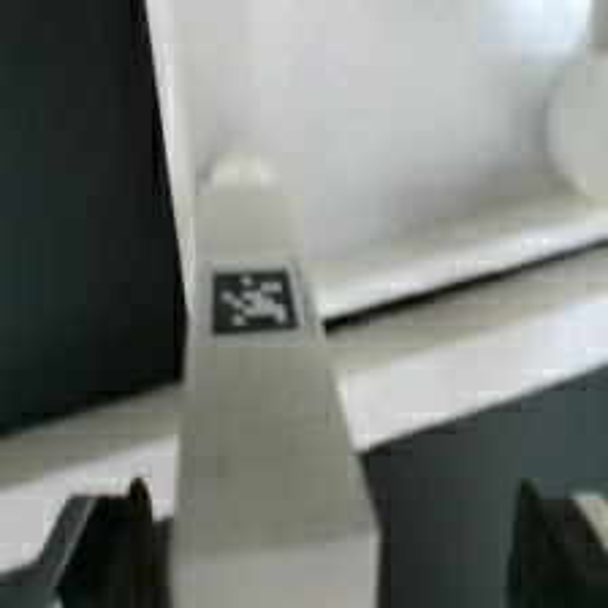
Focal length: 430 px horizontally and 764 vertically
Q: The point at x=441, y=291 or the point at x=142, y=36: which one is farther away from the camera?
A: The point at x=441, y=291
Q: If I'm looking through this camera, how far away is the point at x=487, y=381? In millimeters, please. No need to be exact.
A: About 201 mm
Q: Looking at this photo, what's the depth of the point at x=101, y=74? In millimeters, please. No need to be exact.
A: About 181 mm
Q: In this picture, how far from the camera is the point at x=446, y=118? In millimeters, please. No need to be exact.
A: About 205 mm
Q: the point at x=297, y=55 further than 310 mm from cam
A: No
Q: Along the viewing direction, how far away is the point at x=134, y=264? In millimeters, please. No need to be exact.
A: About 196 mm
Q: The point at x=487, y=381 and the point at x=441, y=291: distance? In millimeters, please. No need to be exact.
A: About 33 mm
